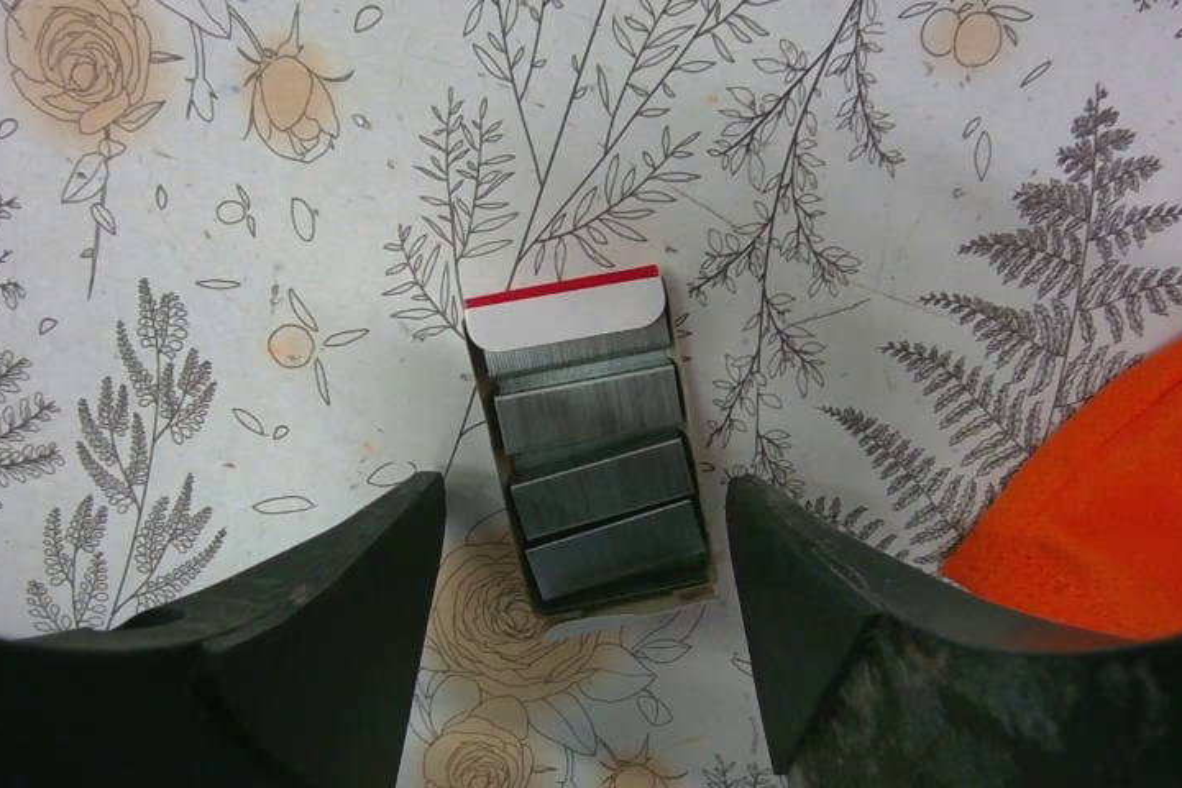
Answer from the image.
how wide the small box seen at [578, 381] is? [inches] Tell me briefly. The physical width of the small box seen at [578, 381] comes out to 1.5 inches.
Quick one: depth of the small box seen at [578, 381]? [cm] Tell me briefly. From the viewpoint of this photo, the small box seen at [578, 381] is 14.0 centimeters away.
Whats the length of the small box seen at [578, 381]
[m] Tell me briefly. Judging from the image, the small box seen at [578, 381] is about 0.073 meters long.
